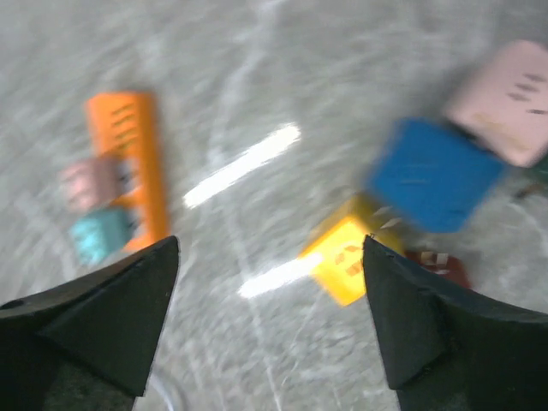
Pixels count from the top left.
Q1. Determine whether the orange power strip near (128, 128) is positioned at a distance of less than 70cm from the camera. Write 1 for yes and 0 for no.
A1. 1

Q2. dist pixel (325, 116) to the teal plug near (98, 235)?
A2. About 23.2cm

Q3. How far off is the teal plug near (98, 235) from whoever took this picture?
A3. About 30.7cm

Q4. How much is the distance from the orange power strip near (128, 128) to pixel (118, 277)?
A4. About 25.6cm

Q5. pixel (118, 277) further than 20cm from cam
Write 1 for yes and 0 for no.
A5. 0

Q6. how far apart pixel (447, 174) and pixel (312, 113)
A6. About 12.4cm

